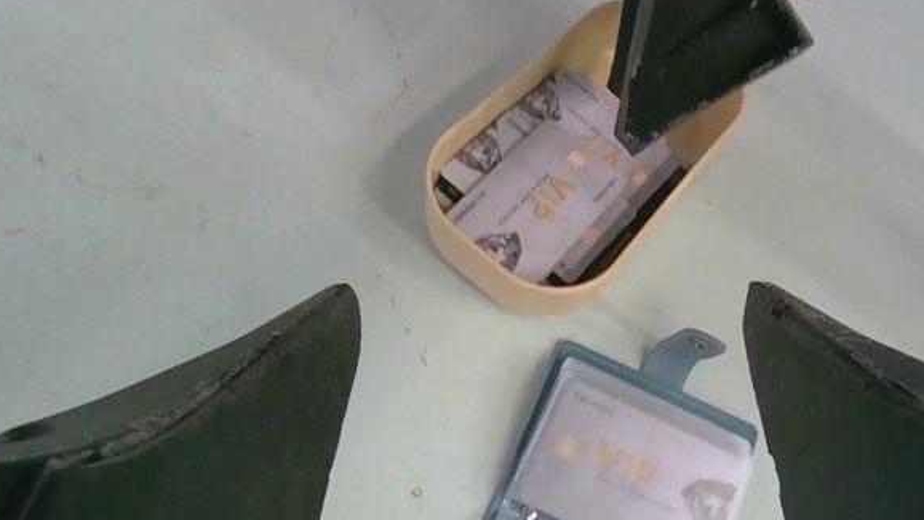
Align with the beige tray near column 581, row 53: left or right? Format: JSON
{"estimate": "right"}
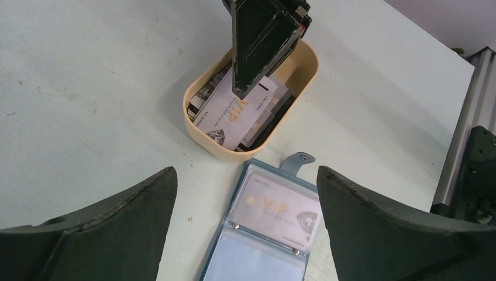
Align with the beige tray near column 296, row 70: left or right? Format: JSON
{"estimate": "right"}
